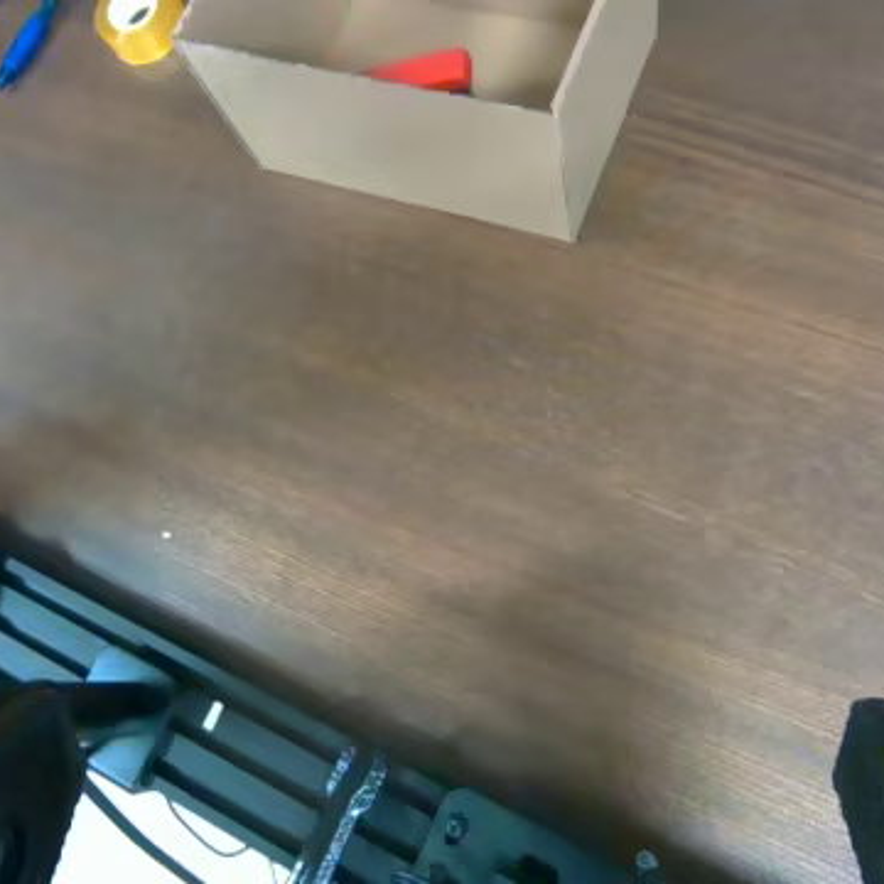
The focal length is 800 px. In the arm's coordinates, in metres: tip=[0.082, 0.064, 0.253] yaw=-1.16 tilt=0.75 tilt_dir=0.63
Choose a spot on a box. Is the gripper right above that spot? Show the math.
Box: at (494, 155)
Spot straight below the gripper: (583, 696)
Offset right in the image: about -0.029 m
Offset up in the image: about 0.237 m
Image right, in the arm's axes = (cos(yaw), sin(yaw)) = (cos(-1.16), sin(-1.16)) = (0.399, -0.917)
Image up, in the arm's axes = (-sin(yaw), cos(yaw)) = (0.917, 0.399)
Move = offset right * image right + offset up * image up = -0.029 * (0.399, -0.917) + 0.237 * (0.917, 0.399) = (0.206, 0.121) m
New position = tip + move = (0.082, 0.064) + (0.206, 0.121) = (0.288, 0.185) m
Length of the move = sqrt(0.206^2 + 0.121^2) = 0.239 m
Lined up (within 0.02 m)? 0.239 >= 0.02, so no
